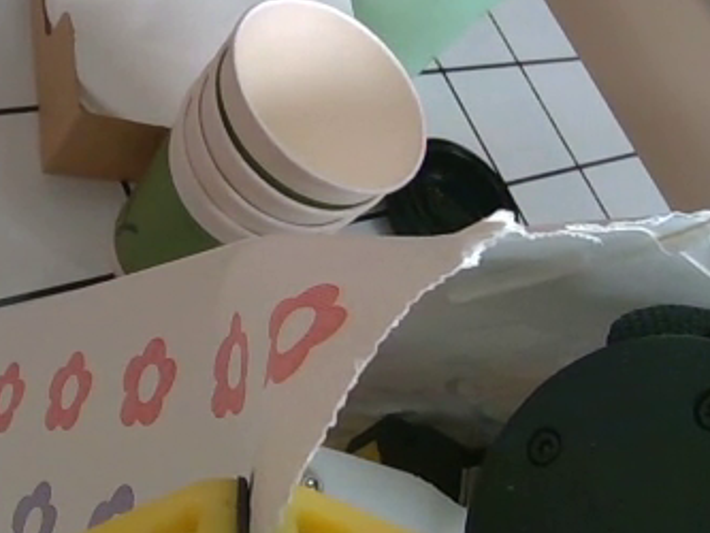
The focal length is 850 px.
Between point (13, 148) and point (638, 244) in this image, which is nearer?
point (638, 244)

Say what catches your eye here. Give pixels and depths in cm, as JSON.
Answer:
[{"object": "paper bag", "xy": [50, 406], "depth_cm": 14.7}]

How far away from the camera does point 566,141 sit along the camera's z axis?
70.9 cm

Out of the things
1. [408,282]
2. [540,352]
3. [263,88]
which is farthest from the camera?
[263,88]

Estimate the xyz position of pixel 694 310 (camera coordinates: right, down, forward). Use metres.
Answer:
(0.056, 0.007, 0.149)

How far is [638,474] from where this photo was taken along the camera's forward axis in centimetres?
12.7

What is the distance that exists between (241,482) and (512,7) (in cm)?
72.3

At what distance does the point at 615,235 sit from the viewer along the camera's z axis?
0.14 metres

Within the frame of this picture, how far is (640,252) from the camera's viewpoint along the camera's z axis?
0.14 metres

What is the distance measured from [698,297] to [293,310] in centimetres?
7.3

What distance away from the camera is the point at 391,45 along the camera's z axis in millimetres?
581

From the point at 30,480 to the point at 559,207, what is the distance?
568mm

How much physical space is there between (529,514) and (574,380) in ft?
0.07

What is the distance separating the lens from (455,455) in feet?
0.67

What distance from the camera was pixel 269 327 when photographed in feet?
0.38

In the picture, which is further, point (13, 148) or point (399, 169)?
point (13, 148)

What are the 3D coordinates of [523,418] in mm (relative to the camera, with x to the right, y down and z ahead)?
(27, 25, 143)

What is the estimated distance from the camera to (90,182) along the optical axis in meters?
0.42
